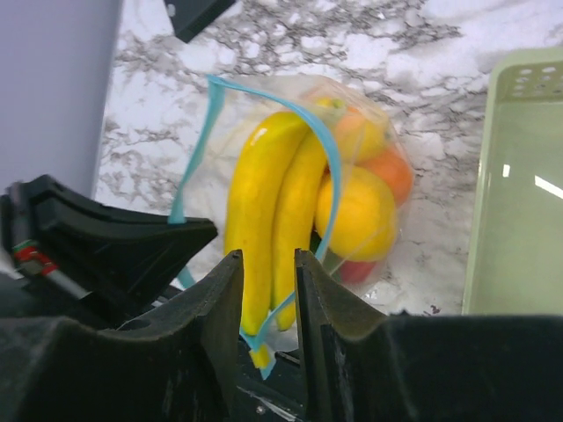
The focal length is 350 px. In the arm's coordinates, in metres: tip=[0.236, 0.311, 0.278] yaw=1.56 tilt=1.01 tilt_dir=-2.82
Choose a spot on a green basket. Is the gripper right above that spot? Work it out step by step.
Green basket: pixel (515, 263)
Where the gripper would land: (361, 246)
Error right in the picture ≈ 0.113 m
Error up in the picture ≈ -0.021 m
Picture right, in the arm's axes = (cos(yaw), sin(yaw)) = (cos(1.56), sin(1.56)) = (0.011, 1.000)
Picture up, in the arm's axes = (-sin(yaw), cos(yaw)) = (-1.000, 0.011)
Move = error right × picture right + error up × picture up = 0.113 × (0.011, 1.000) + (-0.021) × (-1.000, 0.011) = (0.022, 0.113) m
Goal = tip + move = (0.236, 0.311) + (0.022, 0.113) = (0.258, 0.424) m
Distance to move = √(0.022² + 0.113²) = 0.115 m
Lined up (within 0.02 m)? 0.115 ≥ 0.02, so no
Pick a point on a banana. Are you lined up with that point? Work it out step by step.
Banana: pixel (270, 147)
Where the gripper would land: (361, 246)
Error right in the picture ≈ -0.044 m
Error up in the picture ≈ 0.071 m
Picture right, in the arm's axes = (cos(yaw), sin(yaw)) = (cos(1.56), sin(1.56)) = (0.011, 1.000)
Picture up, in the arm's axes = (-sin(yaw), cos(yaw)) = (-1.000, 0.011)
Move = error right × picture right + error up × picture up = -0.044 × (0.011, 1.000) + 0.071 × (-1.000, 0.011) = (-0.071, -0.043) m
Goal = tip + move = (0.236, 0.311) + (-0.071, -0.043) = (0.165, 0.268) m
Distance to move = √((-0.071)² + (-0.043)²) = 0.083 m
Lined up (within 0.02 m)? 0.083 ≥ 0.02, so no
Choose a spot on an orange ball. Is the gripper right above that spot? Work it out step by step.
Orange ball: pixel (390, 166)
Where the gripper would land: (361, 246)
Error right in the picture ≈ 0.016 m
Error up in the picture ≈ 0.068 m
Picture right, in the arm's axes = (cos(yaw), sin(yaw)) = (cos(1.56), sin(1.56)) = (0.011, 1.000)
Picture up, in the arm's axes = (-sin(yaw), cos(yaw)) = (-1.000, 0.011)
Move = error right × picture right + error up × picture up = 0.016 × (0.011, 1.000) + 0.068 × (-1.000, 0.011) = (-0.068, 0.017) m
Goal = tip + move = (0.236, 0.311) + (-0.068, 0.017) = (0.168, 0.328) m
Distance to move = √((-0.068)² + 0.017²) = 0.070 m
Lined up (within 0.02 m)? 0.070 ≥ 0.02, so no
